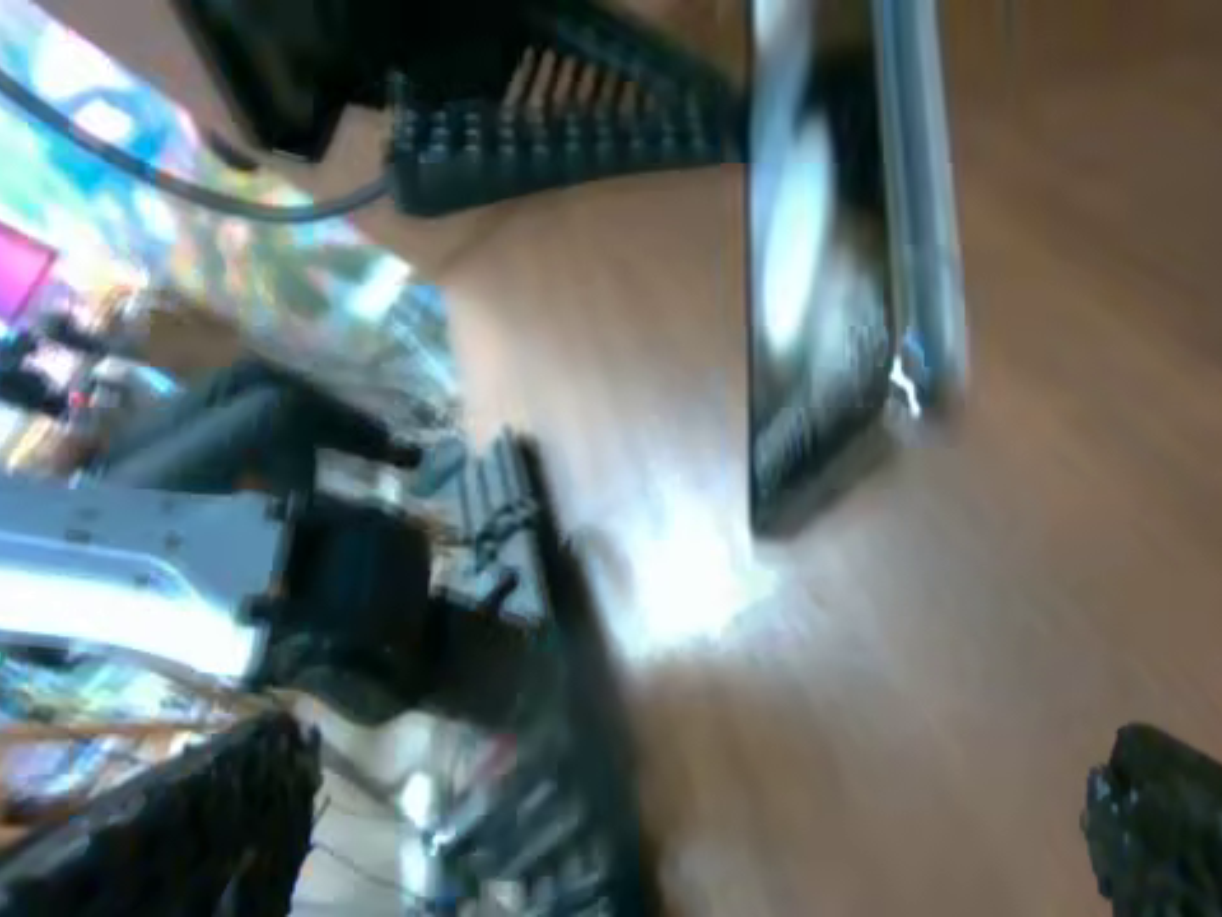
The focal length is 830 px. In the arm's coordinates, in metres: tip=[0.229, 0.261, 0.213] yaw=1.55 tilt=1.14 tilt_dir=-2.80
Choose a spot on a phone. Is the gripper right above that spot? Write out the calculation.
Phone: pixel (833, 281)
Spot straight below the gripper: (1182, 906)
Error right in the image ≈ 0.022 m (measured parallel to the ground, though from here the point appears left of the landing spot)
Error up in the image ≈ 0.062 m
Image right, in the arm's axes = (cos(yaw), sin(yaw)) = (cos(1.55), sin(1.55)) = (0.021, 1.000)
Image up, in the arm's axes = (-sin(yaw), cos(yaw)) = (-1.000, 0.021)
Move = error right × image right + error up × image up = 0.022 × (0.021, 1.000) + 0.062 × (-1.000, 0.021) = (-0.062, 0.023) m
Goal = tip + move = (0.229, 0.261) + (-0.062, 0.023) = (0.167, 0.284) m
Distance to move = √((-0.062)² + 0.023²) = 0.066 m
Lined up (within 0.02 m)? 0.066 ≥ 0.02, so no
